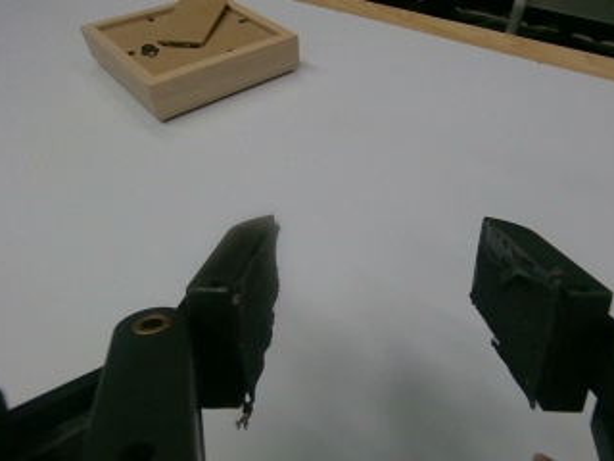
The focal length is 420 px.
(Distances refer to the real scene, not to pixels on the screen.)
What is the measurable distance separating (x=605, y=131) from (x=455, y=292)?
189 millimetres

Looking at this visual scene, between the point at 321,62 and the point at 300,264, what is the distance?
0.698 feet

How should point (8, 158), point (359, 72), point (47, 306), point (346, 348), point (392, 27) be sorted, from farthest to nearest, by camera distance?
point (392, 27)
point (359, 72)
point (8, 158)
point (47, 306)
point (346, 348)

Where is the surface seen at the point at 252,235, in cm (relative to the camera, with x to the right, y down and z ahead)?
(-1.2, 0.1, 9.2)

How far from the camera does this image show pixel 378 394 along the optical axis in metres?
0.161

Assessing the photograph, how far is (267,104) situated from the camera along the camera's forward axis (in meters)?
0.305

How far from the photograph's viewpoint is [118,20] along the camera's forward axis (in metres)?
0.337

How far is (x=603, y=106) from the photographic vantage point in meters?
0.297

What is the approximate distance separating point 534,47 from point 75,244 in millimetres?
443

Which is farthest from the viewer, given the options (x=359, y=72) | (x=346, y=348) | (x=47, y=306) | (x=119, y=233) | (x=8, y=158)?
(x=359, y=72)

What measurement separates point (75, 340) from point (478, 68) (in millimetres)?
341

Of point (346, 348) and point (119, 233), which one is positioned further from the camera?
point (119, 233)

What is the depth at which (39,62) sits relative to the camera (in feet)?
1.176

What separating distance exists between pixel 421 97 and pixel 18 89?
305 millimetres

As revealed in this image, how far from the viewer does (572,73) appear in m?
0.330

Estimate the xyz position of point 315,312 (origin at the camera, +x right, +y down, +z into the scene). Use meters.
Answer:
(0.004, 0.036, 0.187)

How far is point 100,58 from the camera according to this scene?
330 millimetres

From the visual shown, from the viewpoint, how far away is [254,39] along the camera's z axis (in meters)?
0.319

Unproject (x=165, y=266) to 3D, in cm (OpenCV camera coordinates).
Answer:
(-6.8, 1.7, 20.8)

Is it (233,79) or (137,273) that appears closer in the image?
(137,273)

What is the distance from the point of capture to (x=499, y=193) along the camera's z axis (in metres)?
0.236

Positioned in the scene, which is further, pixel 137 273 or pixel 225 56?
pixel 225 56

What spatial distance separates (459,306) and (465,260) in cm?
2.8
